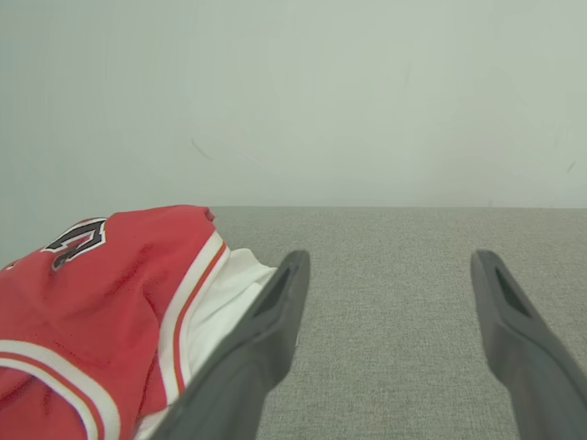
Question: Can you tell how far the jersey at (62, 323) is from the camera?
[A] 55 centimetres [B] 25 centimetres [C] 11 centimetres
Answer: B

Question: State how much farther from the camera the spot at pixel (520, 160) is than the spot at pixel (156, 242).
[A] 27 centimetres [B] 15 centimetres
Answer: A

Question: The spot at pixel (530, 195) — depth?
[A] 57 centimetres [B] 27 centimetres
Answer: A

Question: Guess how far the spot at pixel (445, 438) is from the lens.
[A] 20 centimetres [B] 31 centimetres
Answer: A

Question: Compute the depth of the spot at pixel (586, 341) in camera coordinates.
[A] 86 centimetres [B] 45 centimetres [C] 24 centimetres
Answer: C

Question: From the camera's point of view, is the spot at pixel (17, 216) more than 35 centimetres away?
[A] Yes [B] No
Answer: A

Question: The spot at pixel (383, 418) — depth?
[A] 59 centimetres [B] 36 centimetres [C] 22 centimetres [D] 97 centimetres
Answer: C

